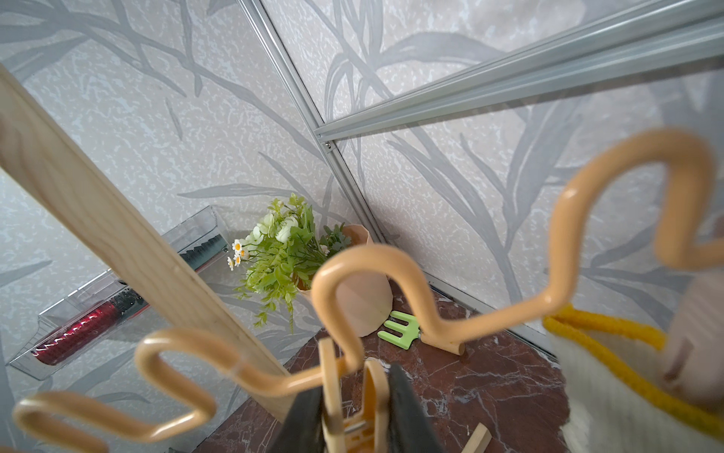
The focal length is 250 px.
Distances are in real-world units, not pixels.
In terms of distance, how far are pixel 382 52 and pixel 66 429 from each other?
416mm

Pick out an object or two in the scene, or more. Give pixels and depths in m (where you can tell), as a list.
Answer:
- orange plastic peg [376, 392]: 0.078 m
- orange wavy hanger [373, 253]

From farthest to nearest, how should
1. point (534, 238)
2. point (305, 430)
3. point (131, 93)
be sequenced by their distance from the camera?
point (131, 93)
point (534, 238)
point (305, 430)

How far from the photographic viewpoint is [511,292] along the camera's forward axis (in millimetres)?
436

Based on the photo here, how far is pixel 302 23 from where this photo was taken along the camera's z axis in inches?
17.64

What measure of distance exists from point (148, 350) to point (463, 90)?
29.9 cm

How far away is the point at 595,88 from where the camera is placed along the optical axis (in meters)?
0.201

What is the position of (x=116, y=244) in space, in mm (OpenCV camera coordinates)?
(-114, 7, 123)

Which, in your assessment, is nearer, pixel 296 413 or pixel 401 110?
pixel 296 413

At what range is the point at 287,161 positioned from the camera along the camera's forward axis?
622 mm

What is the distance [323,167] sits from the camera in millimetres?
665

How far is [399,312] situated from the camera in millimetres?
582

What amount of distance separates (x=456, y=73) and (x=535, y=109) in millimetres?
85

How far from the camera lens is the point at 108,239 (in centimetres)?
12.1

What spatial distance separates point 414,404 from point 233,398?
0.789 meters

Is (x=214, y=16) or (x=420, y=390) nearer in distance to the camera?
(x=420, y=390)

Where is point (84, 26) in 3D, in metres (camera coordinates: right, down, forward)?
(-0.457, -0.320, 0.432)

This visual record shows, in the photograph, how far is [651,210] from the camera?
218 mm
